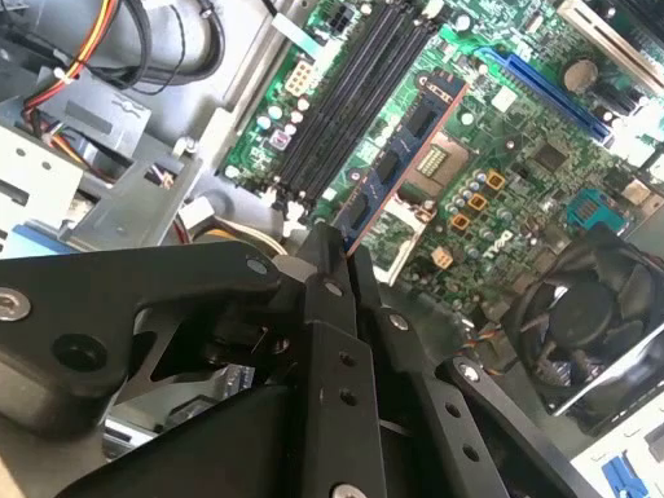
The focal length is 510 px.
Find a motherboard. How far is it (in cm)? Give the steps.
Location: (480, 110)
Edges: (319, 6), (661, 205)
Apparent size = √((661 − 319)² + (205 − 6)²) = 396 px
Real size ≈ 25.0 cm
Depth = focal length × real size ÷ apparent size = 510 × 25.0 ÷ 396 = 32.2 cm
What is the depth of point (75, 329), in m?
0.071
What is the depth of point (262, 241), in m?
0.376
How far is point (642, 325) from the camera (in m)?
0.256
